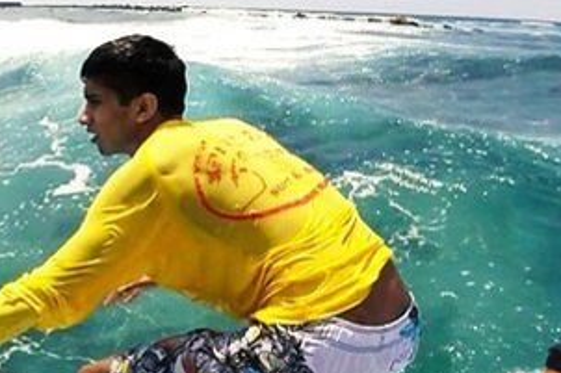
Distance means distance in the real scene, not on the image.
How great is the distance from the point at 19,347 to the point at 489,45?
38.2 meters

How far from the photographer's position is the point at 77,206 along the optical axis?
803 cm

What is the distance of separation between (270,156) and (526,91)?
56.5ft

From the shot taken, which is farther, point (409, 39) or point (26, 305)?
point (409, 39)

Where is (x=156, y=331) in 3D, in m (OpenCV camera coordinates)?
(-0.82, 0.97, 5.98)

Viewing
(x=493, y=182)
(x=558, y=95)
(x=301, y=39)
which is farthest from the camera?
(x=301, y=39)

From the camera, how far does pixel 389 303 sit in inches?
115

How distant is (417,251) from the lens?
6.97 meters

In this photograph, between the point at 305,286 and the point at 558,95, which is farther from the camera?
the point at 558,95

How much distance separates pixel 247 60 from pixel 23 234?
14.9 metres

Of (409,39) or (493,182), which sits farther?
(409,39)

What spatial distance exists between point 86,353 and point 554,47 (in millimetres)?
42333

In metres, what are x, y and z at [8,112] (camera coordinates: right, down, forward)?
(-3.81, -1.03, 12.91)

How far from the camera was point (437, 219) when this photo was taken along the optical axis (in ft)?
24.9

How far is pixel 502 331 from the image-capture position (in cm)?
579

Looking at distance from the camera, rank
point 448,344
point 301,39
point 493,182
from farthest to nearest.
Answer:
1. point 301,39
2. point 493,182
3. point 448,344

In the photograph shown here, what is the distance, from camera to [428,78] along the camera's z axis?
20790mm

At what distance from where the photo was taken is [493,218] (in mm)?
7629

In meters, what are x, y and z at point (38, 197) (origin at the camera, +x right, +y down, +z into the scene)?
(-2.21, 0.11, 8.34)

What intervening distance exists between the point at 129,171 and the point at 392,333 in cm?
101

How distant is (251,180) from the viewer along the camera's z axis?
2.80 meters

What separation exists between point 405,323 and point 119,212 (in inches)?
40.7

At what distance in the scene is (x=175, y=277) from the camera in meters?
2.91
